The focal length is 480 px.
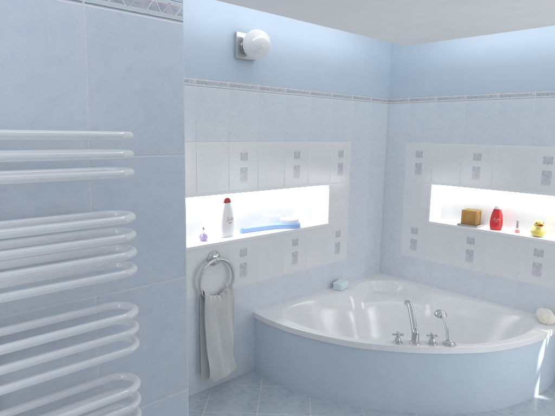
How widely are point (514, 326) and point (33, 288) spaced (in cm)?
348

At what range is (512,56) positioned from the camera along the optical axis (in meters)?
3.48

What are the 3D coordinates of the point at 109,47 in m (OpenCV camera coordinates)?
(-0.39, -0.37, 1.10)

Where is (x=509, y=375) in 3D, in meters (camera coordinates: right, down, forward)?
(1.49, 1.07, 3.07)

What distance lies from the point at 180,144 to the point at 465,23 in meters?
2.33

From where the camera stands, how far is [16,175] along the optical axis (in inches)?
34.6

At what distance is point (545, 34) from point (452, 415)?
8.58 feet

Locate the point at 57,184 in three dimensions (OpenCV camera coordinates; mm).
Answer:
(-486, -51, 1060)

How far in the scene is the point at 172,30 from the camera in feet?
3.94

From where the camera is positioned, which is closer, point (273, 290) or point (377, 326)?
point (273, 290)

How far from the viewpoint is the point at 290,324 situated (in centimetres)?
325

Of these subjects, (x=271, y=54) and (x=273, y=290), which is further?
(x=273, y=290)

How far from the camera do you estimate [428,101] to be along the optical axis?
13.1ft

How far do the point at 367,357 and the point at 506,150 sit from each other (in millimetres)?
1862

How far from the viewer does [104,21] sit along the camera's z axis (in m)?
1.09

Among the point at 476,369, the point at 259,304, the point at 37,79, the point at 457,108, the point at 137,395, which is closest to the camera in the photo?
the point at 37,79

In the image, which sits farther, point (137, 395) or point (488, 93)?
point (488, 93)

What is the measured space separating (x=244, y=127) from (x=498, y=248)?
2145 millimetres

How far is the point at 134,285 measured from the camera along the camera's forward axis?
1218mm

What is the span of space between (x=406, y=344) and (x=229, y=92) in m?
1.94

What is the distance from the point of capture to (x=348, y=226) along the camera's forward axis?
410cm

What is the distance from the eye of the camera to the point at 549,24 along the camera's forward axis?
114 inches

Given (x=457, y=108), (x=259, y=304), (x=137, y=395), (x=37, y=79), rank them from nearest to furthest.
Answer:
(x=37, y=79)
(x=137, y=395)
(x=259, y=304)
(x=457, y=108)
